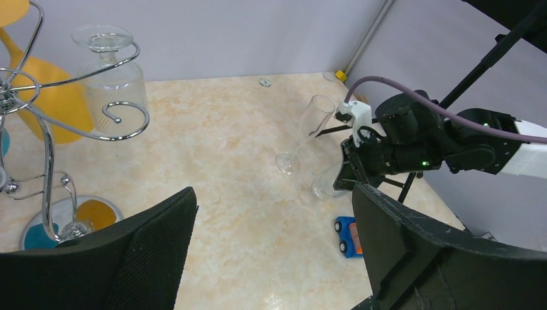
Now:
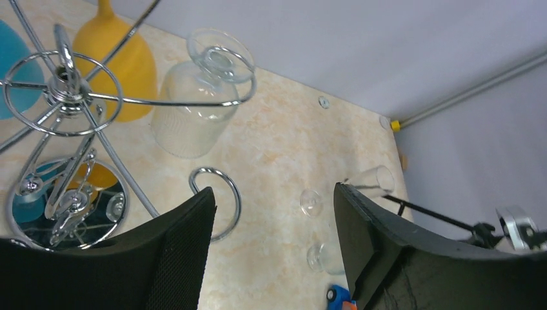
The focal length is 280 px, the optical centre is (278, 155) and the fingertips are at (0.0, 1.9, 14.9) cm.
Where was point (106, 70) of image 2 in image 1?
[21, 73]
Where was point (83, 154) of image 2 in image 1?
[51, 176]
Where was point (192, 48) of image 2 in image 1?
[78, 38]
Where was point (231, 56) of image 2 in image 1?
[110, 36]
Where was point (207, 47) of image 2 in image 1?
[91, 37]
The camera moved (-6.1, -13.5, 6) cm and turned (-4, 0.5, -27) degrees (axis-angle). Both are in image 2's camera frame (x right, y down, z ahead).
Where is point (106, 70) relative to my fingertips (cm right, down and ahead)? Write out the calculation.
Same point in image 1: (21, 73)
Lens distortion: small
Without the rotation = (21, 73) rotated by (4, -0.5, 27) degrees = (80, -63)
Disparity in y = -63 − 70 = -133 px
Pixels from centre = -63 − 155 = -218 px
Depth = (focal length × move down − pixels from centre × move ahead) ÷ disparity = (280 × (-13.5) − (-218) × 6) ÷ (-133) = (-3780 − (-1308)) ÷ (-133) = -2472 ÷ (-133) = 18.6 cm
Right of the camera = (x − centre x) × depth ÷ focal length = (106 − 278) × 18.6 ÷ 280 = -11.4 cm
Down from the camera = (y − centre y) × depth ÷ focal length = (70 − 155) × 18.6 ÷ 280 = -5.6 cm
Offset = (right, down, depth) − fingertips = (-11.4, -5.6, 18.6) − (0.0, 1.9, 14.9) = (-11.4, -7.5, 3.7) cm
Between the fingers? no
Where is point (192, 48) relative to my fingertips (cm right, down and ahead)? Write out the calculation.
Same point in image 1: (78, 38)
Lens distortion: small
Without the rotation = (78, 38) rotated by (4, -0.5, 27) degrees = (149, -70)
Disparity in y = -70 − 48 = -118 px
Pixels from centre = -70 − 155 = -225 px
Depth = (focal length × move down − pixels from centre × move ahead) ÷ disparity = (280 × (-13.5) − (-225) × 6) ÷ (-118) = (-3780 − (-1350)) ÷ (-118) = -2430 ÷ (-118) = 20.6 cm
Right of the camera = (x − centre x) × depth ÷ focal length = (192 − 278) × 20.6 ÷ 280 = -6.3 cm
Down from the camera = (y − centre y) × depth ÷ focal length = (48 − 155) × 20.6 ÷ 280 = -7.9 cm
Offset = (right, down, depth) − fingertips = (-6.3, -7.9, 20.6) − (0.0, 1.9, 14.9) = (-6.3, -9.8, 5.7) cm
Between the fingers? no
